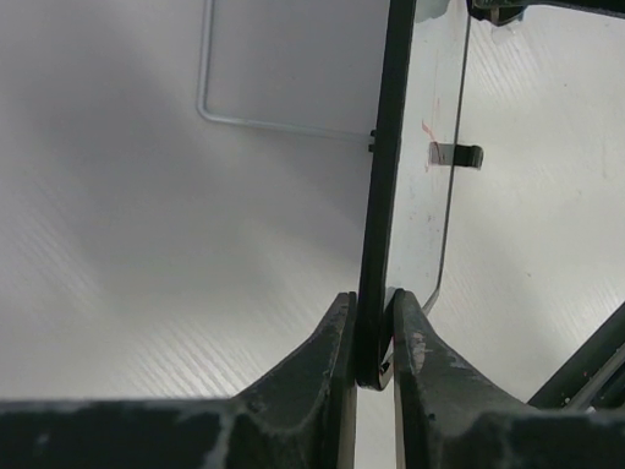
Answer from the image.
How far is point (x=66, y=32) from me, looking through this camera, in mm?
~267 millimetres
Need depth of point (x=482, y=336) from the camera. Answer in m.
~0.350 metres
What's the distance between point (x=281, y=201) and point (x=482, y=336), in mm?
~166 millimetres
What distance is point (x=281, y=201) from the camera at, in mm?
~302 millimetres
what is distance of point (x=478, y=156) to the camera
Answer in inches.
~12.9 inches
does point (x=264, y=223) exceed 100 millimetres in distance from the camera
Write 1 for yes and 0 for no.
1
